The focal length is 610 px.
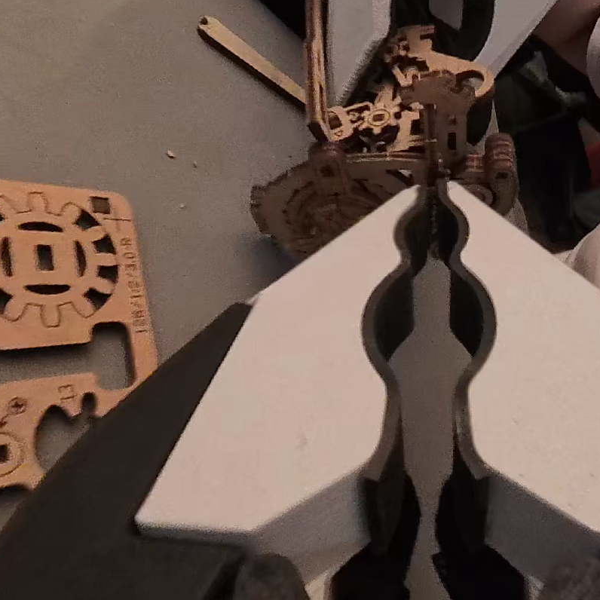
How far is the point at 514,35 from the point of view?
16.8 centimetres

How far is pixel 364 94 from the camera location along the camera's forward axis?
0.175 m

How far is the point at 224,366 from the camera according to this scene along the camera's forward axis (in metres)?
0.090

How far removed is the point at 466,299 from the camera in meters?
0.100

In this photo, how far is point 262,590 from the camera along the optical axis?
0.064 meters

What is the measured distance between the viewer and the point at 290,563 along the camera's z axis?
0.214 feet

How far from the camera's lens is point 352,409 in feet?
0.262

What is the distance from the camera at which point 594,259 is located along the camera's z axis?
0.334 meters

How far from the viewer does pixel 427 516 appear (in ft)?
0.628
